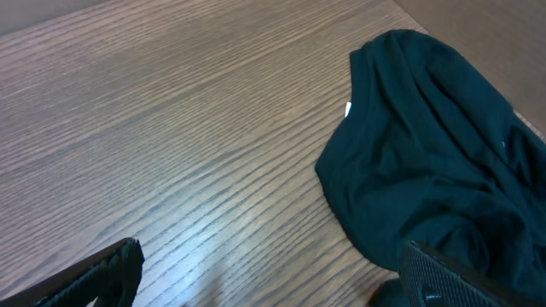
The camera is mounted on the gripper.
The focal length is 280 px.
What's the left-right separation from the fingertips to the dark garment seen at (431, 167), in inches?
Right: 6.2 inches.
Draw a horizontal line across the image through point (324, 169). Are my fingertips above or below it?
Below.
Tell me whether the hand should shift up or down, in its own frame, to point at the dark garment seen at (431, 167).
Down.
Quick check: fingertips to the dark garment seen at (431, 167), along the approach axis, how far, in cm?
17.2 centimeters.
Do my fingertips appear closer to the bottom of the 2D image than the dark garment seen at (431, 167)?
Yes.
